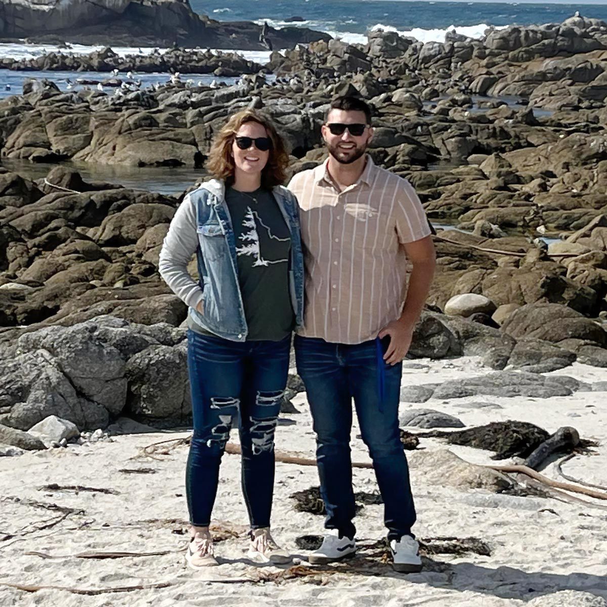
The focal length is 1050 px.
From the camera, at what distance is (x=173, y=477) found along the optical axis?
20.7ft

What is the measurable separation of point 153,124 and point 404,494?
36094 mm

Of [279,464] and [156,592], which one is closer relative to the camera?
[156,592]

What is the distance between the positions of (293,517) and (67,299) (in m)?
10.2

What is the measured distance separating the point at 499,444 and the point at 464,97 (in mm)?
46908

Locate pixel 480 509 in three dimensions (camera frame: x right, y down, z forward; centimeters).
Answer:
(94, 110, 563)

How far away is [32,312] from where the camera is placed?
46.2ft

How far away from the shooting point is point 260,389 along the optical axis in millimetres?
4488

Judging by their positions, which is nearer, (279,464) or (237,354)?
(237,354)

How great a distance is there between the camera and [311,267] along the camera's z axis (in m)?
4.50

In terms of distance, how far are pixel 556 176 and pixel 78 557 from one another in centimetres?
2795

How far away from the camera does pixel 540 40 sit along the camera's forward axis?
70.1 metres

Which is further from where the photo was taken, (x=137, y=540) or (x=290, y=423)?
(x=290, y=423)

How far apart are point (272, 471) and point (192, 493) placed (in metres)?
0.37

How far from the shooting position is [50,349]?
8109 mm

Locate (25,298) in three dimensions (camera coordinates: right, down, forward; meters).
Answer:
(-3.94, -0.07, 14.96)

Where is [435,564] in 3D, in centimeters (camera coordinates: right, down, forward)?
(59, 116, 470)

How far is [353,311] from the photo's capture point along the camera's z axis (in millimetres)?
4430

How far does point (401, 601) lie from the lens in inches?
167

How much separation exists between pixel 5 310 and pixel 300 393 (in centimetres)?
636

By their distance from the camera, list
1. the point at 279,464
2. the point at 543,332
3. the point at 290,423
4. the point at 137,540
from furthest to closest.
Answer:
the point at 543,332
the point at 290,423
the point at 279,464
the point at 137,540

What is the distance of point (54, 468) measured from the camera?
21.4 feet

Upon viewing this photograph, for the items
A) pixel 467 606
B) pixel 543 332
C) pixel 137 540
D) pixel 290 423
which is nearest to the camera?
pixel 467 606
